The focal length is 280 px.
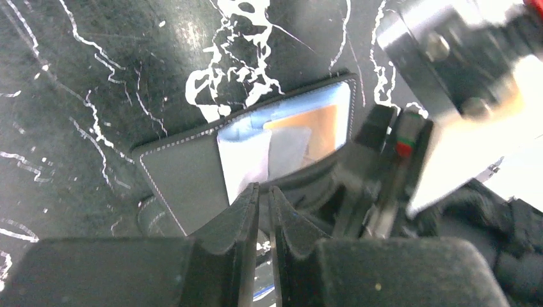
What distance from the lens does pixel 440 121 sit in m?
0.082

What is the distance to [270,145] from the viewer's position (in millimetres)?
191

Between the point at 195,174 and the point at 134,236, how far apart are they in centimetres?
6.8

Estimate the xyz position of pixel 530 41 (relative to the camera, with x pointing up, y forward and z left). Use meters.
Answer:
(0.026, 0.063, -0.060)

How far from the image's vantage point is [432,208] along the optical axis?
112 mm

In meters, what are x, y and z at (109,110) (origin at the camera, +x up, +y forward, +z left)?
(0.024, 0.143, 0.082)

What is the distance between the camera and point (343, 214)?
11.0 cm

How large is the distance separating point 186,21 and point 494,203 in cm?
16.1

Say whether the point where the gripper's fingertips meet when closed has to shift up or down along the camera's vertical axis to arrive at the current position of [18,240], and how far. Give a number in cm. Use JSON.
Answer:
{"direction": "down", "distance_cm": 3.4}

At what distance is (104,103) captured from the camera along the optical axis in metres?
0.140

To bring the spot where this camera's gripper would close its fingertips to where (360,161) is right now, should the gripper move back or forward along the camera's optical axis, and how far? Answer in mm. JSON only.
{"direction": "back", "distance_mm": 44}

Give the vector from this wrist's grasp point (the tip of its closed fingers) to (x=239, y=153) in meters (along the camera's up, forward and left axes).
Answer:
(0.020, 0.039, 0.016)

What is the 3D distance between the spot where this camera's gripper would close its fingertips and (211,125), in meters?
0.055

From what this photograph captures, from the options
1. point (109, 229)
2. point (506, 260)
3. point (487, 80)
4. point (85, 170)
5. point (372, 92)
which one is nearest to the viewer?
point (487, 80)

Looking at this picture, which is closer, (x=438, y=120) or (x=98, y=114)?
(x=438, y=120)

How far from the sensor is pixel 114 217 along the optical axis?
0.187 meters

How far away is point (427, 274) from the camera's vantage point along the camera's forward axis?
3.1 centimetres

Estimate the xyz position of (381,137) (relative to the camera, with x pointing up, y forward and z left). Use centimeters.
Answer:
(0.8, 11.8, -4.9)

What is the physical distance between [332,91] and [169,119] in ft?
0.348

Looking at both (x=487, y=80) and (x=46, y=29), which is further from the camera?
(x=46, y=29)

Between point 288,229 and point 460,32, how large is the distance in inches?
2.75

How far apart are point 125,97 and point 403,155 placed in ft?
0.446

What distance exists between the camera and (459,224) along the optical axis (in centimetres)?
11.1

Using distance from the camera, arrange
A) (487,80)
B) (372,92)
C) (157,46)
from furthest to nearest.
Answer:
(372,92) → (157,46) → (487,80)

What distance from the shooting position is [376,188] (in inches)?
3.82

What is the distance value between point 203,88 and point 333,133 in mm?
101

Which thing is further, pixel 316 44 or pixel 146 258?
pixel 316 44
